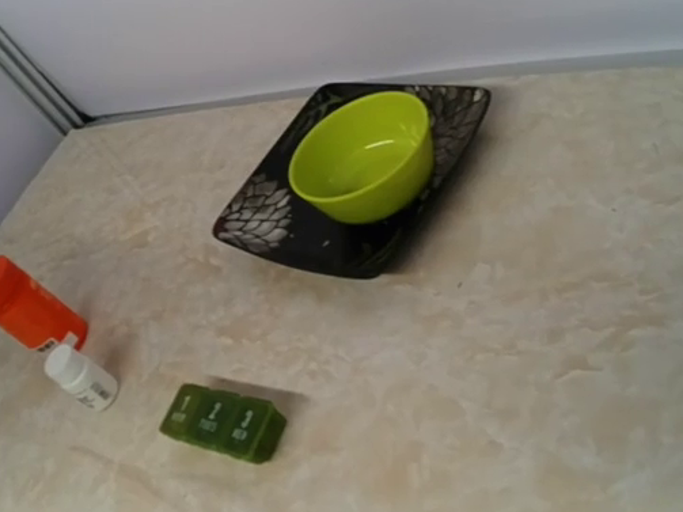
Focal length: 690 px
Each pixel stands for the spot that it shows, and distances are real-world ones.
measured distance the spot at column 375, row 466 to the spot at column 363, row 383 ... 6.0 cm.
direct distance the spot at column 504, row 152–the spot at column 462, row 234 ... 8.0 cm.
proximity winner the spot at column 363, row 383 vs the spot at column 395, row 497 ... The spot at column 395, row 497.
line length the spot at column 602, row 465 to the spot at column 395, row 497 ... 11.7 cm.
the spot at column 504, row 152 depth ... 51.6 cm.
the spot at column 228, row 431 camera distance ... 43.9 cm.
